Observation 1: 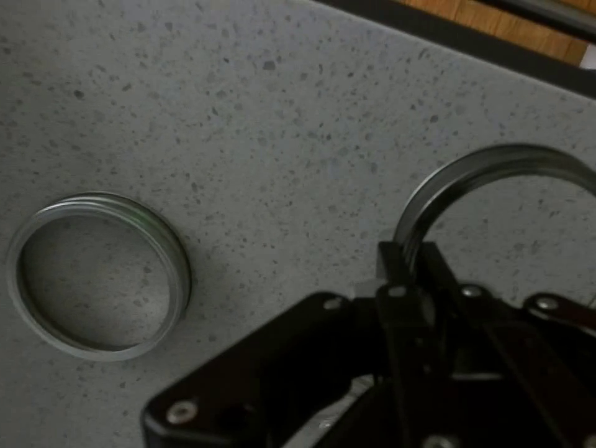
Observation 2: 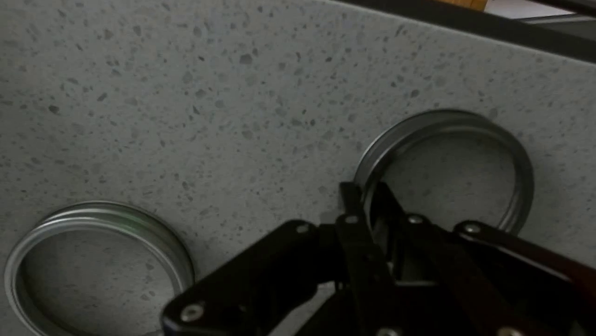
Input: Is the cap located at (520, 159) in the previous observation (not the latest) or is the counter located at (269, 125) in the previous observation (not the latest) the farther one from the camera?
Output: Given the cap located at (520, 159) in the previous observation (not the latest) and the counter located at (269, 125) in the previous observation (not the latest), the farther one from the lens is the counter.
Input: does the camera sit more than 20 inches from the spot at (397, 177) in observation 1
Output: no
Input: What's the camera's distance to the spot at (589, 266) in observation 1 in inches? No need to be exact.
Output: Measured from the camera, the spot at (589, 266) in observation 1 is 9 inches away.
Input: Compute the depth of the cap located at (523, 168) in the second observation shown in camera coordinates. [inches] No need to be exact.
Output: The cap located at (523, 168) in the second observation shown appears at a camera distance of 7 inches.
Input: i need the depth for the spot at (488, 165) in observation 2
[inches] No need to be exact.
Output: The camera is separated from the spot at (488, 165) in observation 2 by 7 inches.
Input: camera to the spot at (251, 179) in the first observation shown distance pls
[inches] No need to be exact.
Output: The spot at (251, 179) in the first observation shown is at a depth of 9 inches.
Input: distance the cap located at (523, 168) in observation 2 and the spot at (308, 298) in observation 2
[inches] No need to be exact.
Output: The distance from the cap located at (523, 168) in observation 2 to the spot at (308, 298) in observation 2 is 5 inches.
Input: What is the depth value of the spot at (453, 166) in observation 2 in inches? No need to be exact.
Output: The distance from the camera to the spot at (453, 166) in observation 2 is 7 inches.
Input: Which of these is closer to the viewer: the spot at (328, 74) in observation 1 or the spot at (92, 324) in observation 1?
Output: Out of the spot at (328, 74) in observation 1 and the spot at (92, 324) in observation 1, closest to the camera is the spot at (328, 74) in observation 1.
